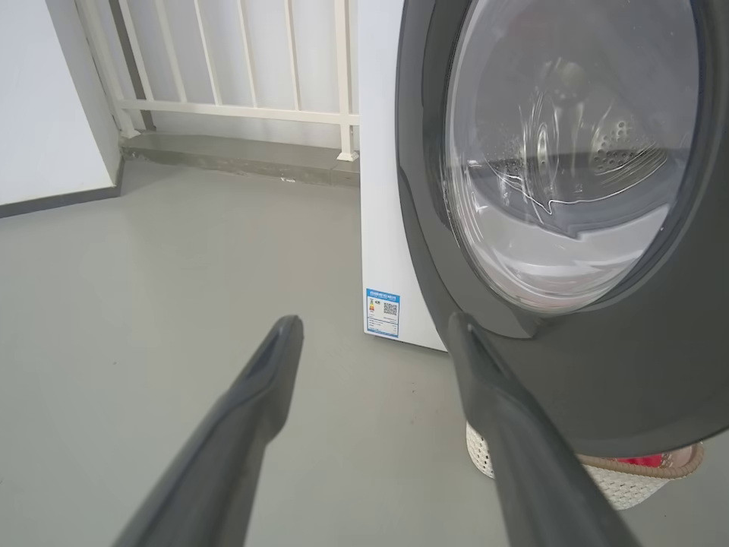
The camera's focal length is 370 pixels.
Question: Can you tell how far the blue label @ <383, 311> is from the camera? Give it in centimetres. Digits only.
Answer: 73.4

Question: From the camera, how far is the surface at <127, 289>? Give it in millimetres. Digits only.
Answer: 879

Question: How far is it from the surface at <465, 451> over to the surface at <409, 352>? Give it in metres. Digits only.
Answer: 0.225

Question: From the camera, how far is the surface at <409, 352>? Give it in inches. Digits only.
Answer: 29.1

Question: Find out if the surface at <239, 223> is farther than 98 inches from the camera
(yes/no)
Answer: No.

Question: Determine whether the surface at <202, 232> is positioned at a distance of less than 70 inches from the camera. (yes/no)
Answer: Yes.

